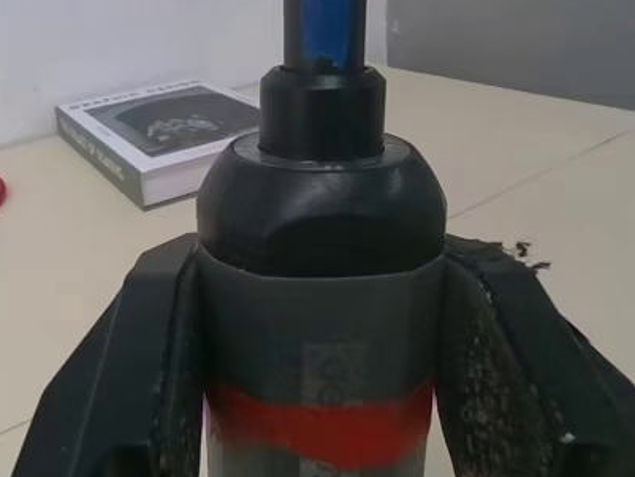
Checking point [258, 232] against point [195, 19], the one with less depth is point [258, 232].
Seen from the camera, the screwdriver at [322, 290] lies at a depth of 7.6 cm.
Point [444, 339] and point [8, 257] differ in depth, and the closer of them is point [444, 339].
